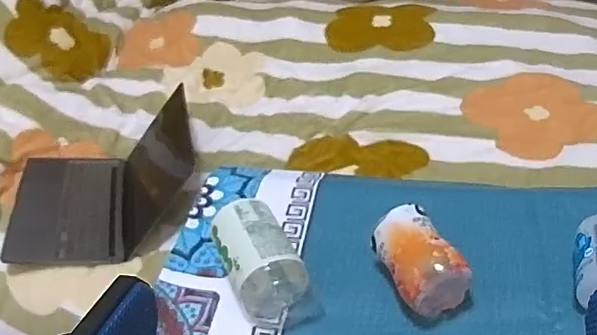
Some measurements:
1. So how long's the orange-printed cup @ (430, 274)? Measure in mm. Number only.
99
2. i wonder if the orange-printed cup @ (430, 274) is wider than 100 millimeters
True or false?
False
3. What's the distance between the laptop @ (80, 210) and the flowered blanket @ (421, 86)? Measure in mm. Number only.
700
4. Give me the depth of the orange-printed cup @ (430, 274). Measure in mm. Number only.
390
